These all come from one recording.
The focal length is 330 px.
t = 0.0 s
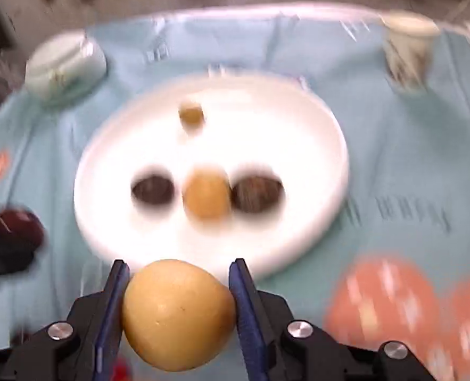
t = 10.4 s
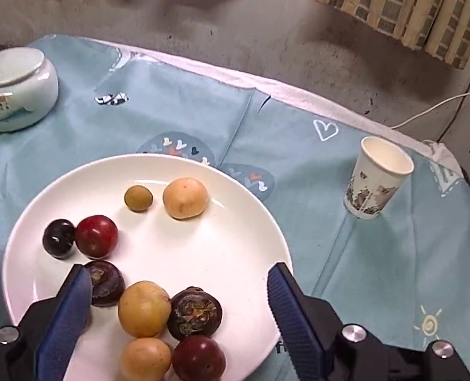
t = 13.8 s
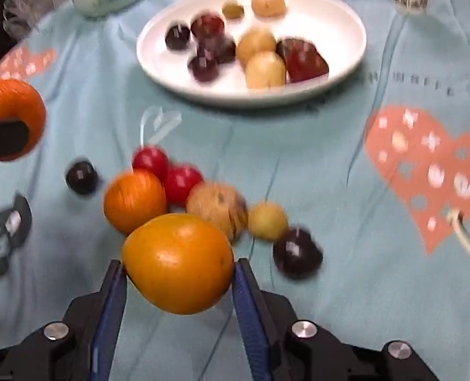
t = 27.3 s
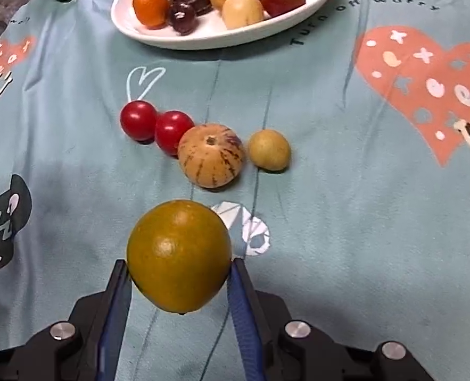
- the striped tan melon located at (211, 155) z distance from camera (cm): 19.4
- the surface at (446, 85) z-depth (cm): 21.3
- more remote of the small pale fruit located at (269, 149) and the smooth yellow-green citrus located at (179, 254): small pale fruit
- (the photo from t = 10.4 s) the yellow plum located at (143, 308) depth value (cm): 22.3
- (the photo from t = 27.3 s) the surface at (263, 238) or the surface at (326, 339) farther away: surface at (263, 238)
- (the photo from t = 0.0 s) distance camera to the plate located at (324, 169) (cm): 27.8
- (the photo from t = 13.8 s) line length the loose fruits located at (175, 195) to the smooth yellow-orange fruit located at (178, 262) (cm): 13.4
